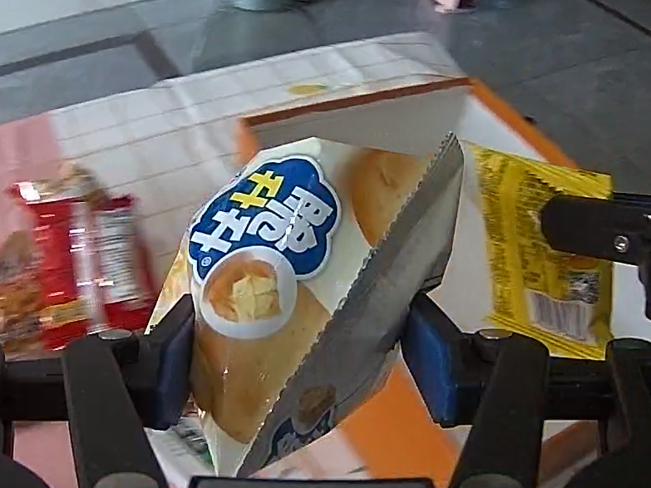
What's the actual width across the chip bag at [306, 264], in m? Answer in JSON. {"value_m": 0.053}
